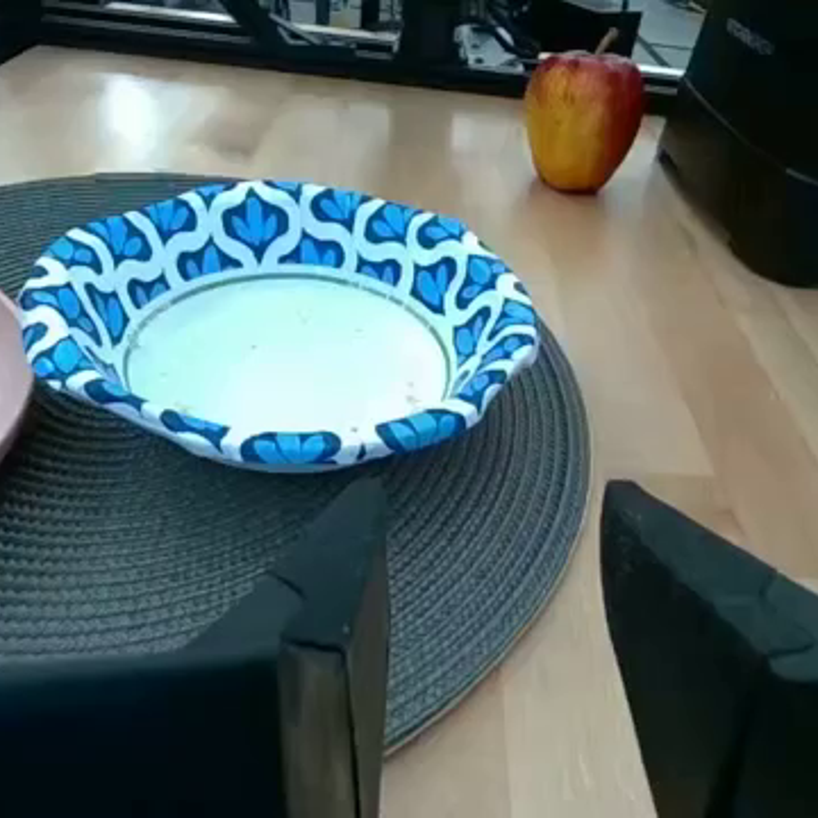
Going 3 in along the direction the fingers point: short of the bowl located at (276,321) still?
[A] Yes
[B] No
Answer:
A
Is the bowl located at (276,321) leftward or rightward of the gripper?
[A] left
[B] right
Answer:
A
